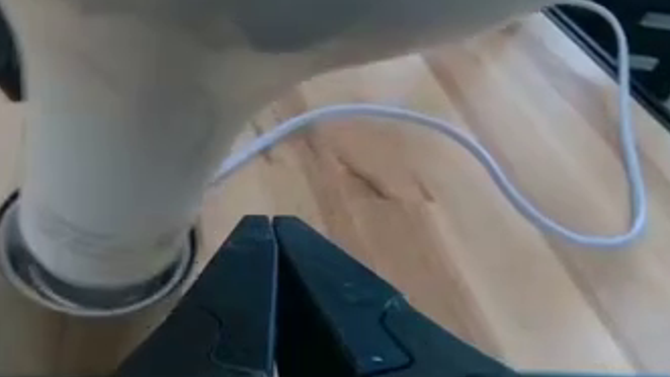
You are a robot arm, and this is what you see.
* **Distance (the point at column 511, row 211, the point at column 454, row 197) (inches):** 1
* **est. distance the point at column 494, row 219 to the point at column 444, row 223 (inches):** 1
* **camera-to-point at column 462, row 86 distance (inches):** 16
